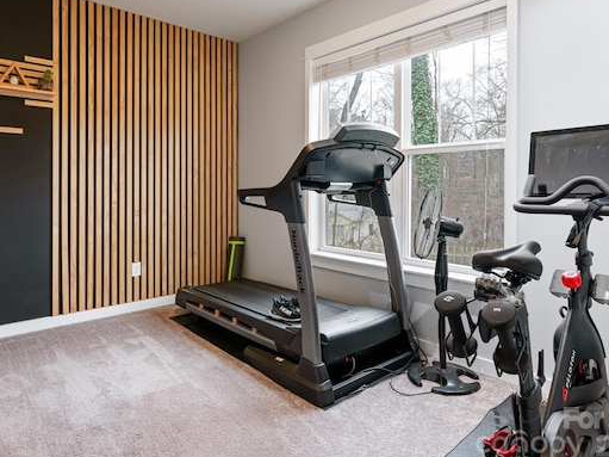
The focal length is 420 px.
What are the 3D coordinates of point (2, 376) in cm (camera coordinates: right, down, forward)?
(-187, 91, 260)

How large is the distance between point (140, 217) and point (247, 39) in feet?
7.27

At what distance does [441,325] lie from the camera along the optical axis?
243 cm

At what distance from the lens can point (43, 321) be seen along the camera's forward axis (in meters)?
3.49

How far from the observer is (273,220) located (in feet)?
14.0

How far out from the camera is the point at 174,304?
14.0ft

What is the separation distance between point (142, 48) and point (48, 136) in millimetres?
1222

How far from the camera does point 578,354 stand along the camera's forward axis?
1495 mm

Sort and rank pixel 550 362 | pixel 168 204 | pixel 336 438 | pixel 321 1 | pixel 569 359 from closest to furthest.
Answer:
pixel 569 359 → pixel 336 438 → pixel 550 362 → pixel 321 1 → pixel 168 204

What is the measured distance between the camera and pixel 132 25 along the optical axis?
3887 millimetres

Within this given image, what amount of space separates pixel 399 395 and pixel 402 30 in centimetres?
244

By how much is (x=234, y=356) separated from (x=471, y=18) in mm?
2736

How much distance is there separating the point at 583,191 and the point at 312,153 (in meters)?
1.31

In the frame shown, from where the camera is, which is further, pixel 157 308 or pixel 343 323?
pixel 157 308

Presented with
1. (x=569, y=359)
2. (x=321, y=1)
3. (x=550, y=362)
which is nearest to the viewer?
(x=569, y=359)

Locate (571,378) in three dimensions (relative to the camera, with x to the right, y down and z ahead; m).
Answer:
(0.94, 0.53, 1.48)

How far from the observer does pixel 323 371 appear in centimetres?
231

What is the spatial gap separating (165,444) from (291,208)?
4.30 feet

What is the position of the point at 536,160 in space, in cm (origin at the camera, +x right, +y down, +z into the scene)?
(122, -36, 218)

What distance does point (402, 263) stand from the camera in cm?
303

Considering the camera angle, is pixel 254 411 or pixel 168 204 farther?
pixel 168 204

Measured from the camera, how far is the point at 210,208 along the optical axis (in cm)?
453

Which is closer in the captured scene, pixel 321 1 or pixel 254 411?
pixel 254 411
